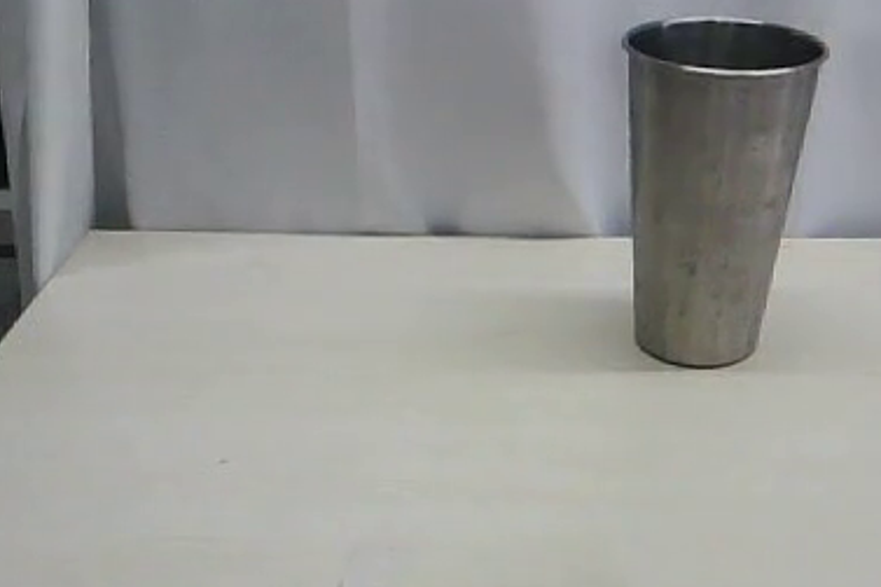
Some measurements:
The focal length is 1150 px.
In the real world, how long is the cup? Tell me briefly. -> Best guess, 159 mm.
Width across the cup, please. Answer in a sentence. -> I'd say 70 mm.
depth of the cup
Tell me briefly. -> Depth: 489 mm.
